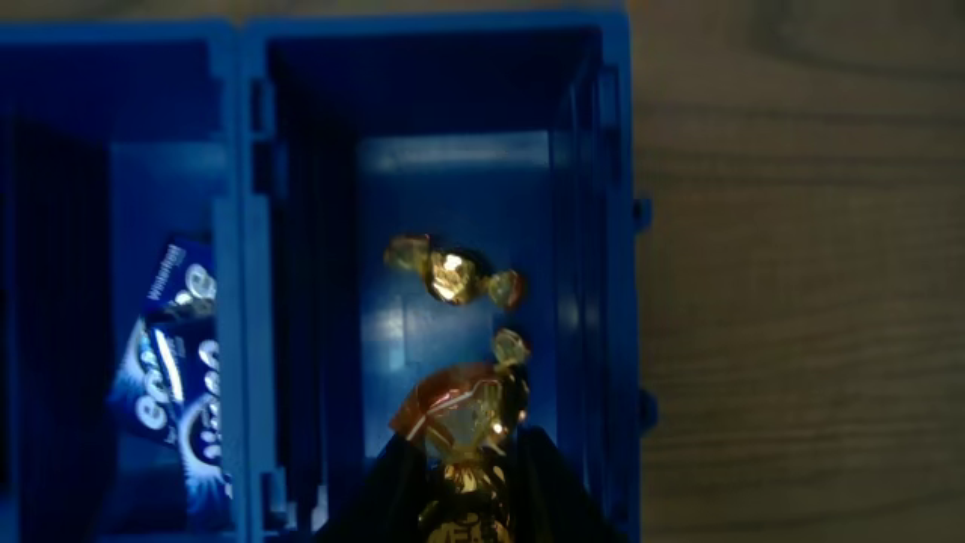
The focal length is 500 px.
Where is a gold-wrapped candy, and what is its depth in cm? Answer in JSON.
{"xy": [450, 270], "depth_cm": 19.9}
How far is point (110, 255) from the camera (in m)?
0.201
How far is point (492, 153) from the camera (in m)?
0.207
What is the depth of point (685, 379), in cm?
21.1
